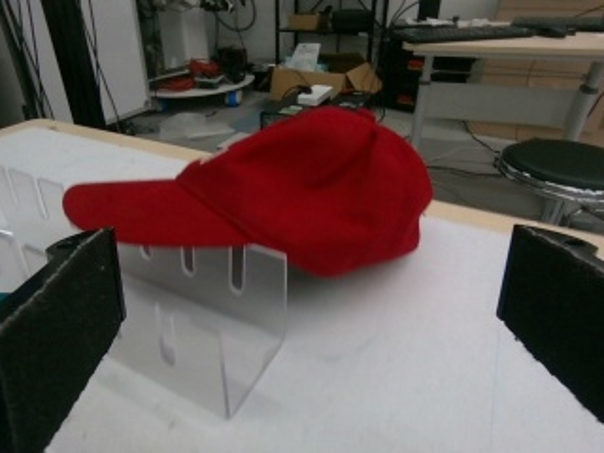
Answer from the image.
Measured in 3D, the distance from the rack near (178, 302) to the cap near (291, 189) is 0.114 m.
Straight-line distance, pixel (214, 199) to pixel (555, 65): 2.273 m.
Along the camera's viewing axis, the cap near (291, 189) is 0.272 m out.
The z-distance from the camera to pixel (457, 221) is 0.391 m.
